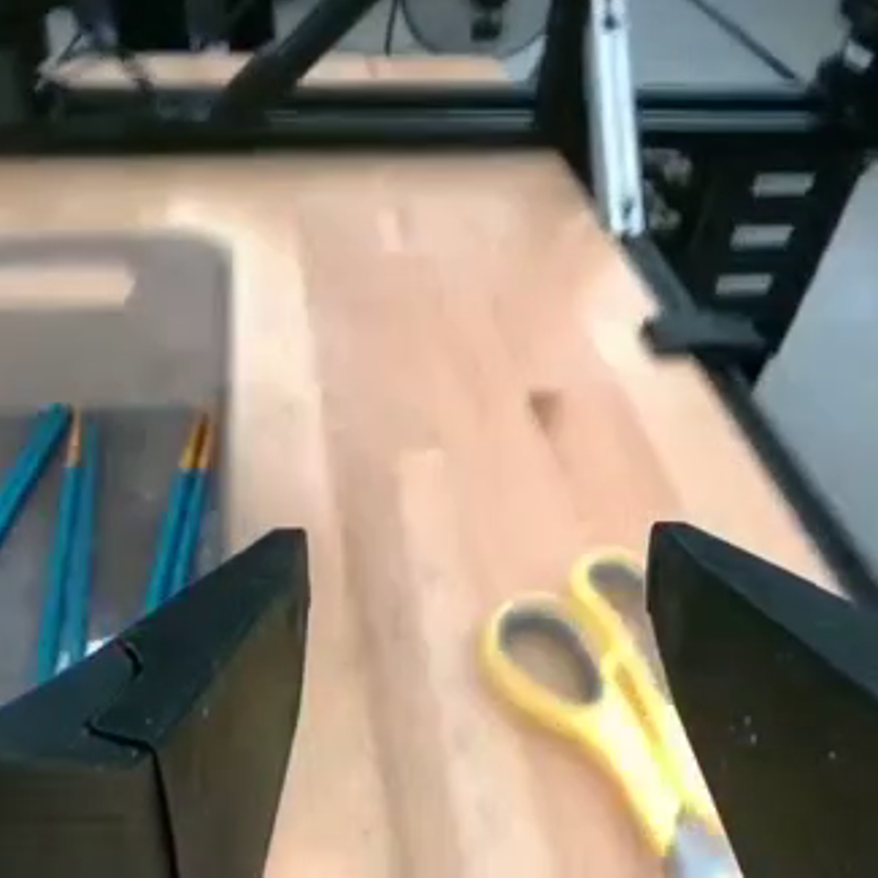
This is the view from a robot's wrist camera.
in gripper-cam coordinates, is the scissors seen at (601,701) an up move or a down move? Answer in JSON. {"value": "down"}
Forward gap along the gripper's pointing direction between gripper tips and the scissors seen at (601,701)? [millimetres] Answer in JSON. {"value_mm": 132}
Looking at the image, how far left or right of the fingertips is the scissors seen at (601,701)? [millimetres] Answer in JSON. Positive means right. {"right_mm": 56}
